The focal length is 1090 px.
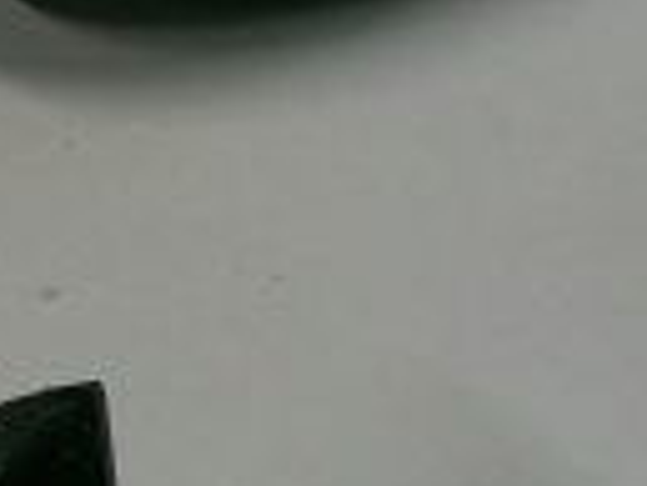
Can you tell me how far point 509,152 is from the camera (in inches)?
6.83

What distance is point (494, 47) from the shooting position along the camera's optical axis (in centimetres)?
19.2

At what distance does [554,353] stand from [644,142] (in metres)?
0.040

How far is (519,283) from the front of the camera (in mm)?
155

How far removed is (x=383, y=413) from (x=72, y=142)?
0.308 ft

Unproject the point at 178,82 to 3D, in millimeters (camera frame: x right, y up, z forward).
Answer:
(-26, 30, 216)

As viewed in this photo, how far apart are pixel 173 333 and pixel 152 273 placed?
0.55 inches

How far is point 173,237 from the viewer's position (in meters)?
0.188

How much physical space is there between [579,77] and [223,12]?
8.0 cm

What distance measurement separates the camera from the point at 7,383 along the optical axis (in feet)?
0.588

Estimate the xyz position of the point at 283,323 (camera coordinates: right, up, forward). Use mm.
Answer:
(-5, -12, 167)

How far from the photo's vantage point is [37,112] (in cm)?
22.6

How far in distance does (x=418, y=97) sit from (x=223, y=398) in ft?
0.207

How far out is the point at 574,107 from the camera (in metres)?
0.175

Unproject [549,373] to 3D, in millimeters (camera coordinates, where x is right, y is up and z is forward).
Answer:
(30, -17, 143)

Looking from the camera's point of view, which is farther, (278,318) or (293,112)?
(293,112)

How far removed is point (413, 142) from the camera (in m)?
0.183

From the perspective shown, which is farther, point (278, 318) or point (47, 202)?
point (47, 202)

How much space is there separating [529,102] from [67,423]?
0.371 ft

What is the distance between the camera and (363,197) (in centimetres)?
17.8
